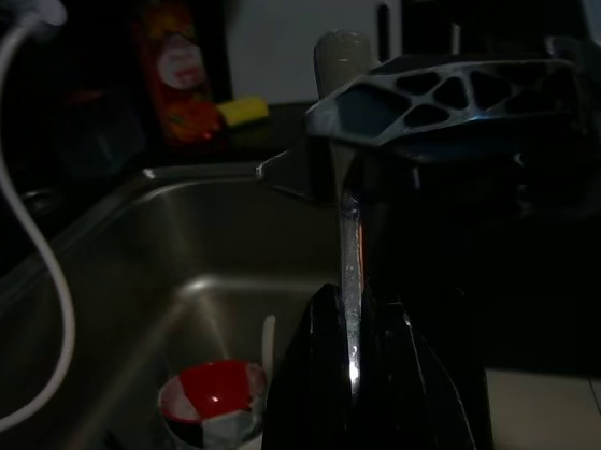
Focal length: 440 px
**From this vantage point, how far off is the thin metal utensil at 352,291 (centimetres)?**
9.6

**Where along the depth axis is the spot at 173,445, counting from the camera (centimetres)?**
46.0

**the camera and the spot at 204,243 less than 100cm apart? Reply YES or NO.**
YES.

